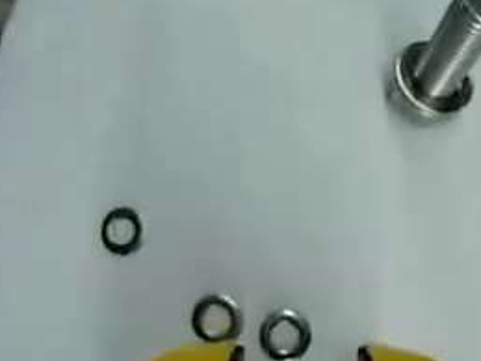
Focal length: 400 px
Input: Give your best guess for how wide the small washer at <283, 354> is. Roughly is fine. Say it as you would aloud.
Output: nineteen millimetres
Input: What depth would a depth sensor at the camera report for the small washer at <283, 354>? Roughly is fine. Say it as you would aloud.
Output: one hundred thirty-eight millimetres
